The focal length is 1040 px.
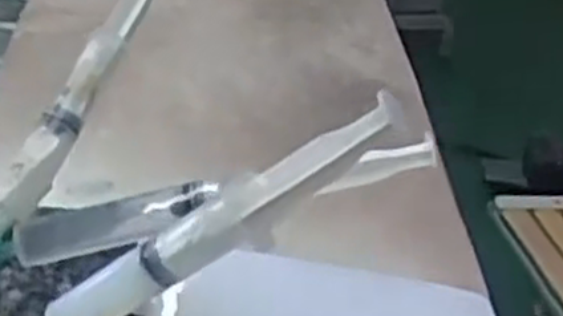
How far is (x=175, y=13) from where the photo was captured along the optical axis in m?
0.67

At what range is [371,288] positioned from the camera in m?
0.46

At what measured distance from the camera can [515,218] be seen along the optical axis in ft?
3.45

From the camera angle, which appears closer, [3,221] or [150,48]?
[3,221]

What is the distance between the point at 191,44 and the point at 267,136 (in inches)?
4.46

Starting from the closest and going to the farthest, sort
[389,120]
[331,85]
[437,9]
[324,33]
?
[389,120] < [331,85] < [324,33] < [437,9]

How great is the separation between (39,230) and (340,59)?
31.0cm

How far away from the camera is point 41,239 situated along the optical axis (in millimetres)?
381

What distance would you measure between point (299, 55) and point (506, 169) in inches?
55.19

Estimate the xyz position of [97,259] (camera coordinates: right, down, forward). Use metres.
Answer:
(-0.069, 0.038, 0.387)

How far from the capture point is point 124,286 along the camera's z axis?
12.81 inches

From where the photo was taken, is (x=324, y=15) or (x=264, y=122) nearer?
(x=264, y=122)

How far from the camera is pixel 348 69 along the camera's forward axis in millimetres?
633

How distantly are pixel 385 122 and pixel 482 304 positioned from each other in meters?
0.20

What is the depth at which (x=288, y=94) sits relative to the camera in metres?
0.60

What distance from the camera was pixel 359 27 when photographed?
70.1 centimetres

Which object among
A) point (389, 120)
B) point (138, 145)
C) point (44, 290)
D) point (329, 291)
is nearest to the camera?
point (389, 120)

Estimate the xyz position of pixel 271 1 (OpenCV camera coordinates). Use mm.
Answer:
(-7, -109, 729)

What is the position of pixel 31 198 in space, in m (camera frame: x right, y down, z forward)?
(-0.094, 0.015, 0.387)

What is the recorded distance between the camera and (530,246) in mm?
1024

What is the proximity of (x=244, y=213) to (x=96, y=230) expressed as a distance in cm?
10.1

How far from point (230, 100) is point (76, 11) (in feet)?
0.53

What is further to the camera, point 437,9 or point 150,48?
point 437,9
